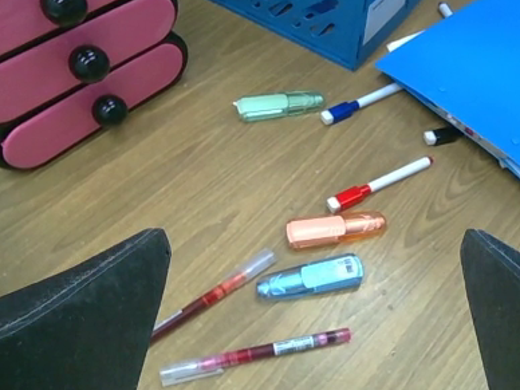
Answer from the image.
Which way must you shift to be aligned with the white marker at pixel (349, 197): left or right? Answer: right
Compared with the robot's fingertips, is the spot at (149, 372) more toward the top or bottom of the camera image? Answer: bottom
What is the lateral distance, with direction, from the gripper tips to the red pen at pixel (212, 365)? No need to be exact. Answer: left 3 in
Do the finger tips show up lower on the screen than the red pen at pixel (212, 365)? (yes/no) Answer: no
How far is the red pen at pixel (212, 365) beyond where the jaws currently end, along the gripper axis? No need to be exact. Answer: 2 in
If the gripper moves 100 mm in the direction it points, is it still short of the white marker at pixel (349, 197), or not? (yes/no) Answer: yes
